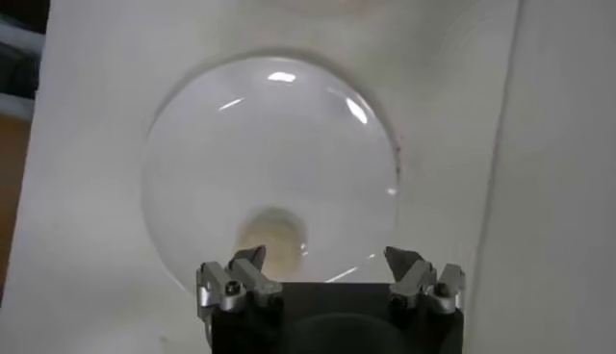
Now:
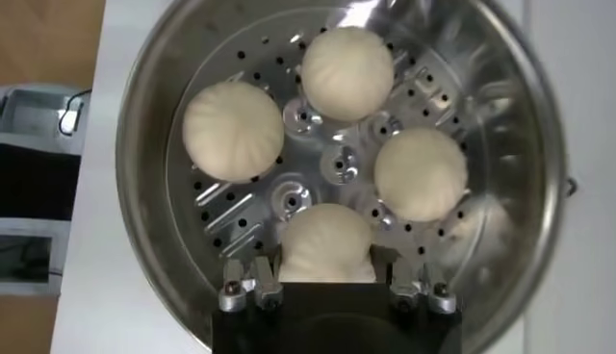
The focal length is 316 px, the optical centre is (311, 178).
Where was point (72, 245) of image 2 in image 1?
out of view
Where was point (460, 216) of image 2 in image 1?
out of view
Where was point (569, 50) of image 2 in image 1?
out of view
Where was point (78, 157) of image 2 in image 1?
out of view
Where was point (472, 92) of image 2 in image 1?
out of view
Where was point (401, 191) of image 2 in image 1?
out of view
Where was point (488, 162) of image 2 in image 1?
out of view
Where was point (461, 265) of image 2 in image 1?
out of view
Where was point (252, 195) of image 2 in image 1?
out of view
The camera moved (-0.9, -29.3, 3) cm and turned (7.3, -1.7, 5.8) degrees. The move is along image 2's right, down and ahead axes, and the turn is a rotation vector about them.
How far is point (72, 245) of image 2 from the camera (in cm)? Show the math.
Same point in image 1: out of view, so can't triangulate
Estimated depth ≈ 36.9 cm
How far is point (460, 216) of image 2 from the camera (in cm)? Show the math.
Same point in image 1: out of view, so can't triangulate
Estimated depth ≈ 27.8 cm
